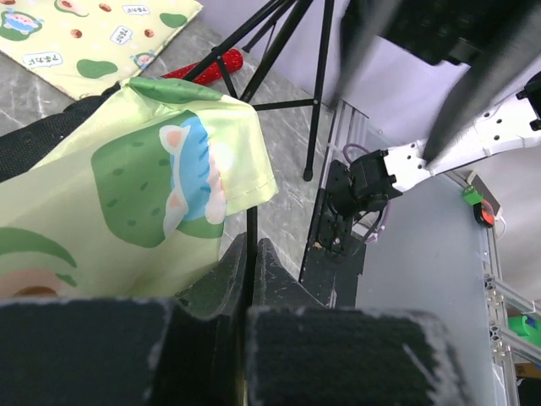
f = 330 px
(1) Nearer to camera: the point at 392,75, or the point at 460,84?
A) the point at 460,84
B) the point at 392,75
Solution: A) the point at 460,84
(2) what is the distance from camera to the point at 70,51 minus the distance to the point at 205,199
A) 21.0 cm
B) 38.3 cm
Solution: B) 38.3 cm
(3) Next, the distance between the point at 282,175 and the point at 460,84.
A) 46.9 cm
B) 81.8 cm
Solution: A) 46.9 cm
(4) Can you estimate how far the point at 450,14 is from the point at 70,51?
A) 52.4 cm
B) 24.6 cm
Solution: A) 52.4 cm
